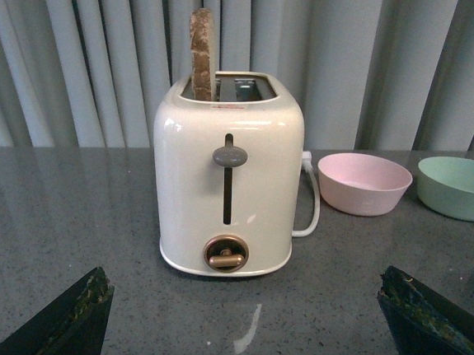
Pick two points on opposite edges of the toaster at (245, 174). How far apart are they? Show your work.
Real span ≈ 11.8 cm
Endpoints: (156, 174), (299, 174)
Apparent span = 299 - 156 = 143 px
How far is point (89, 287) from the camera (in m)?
0.085
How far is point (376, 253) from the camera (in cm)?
35.3
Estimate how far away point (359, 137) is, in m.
0.645
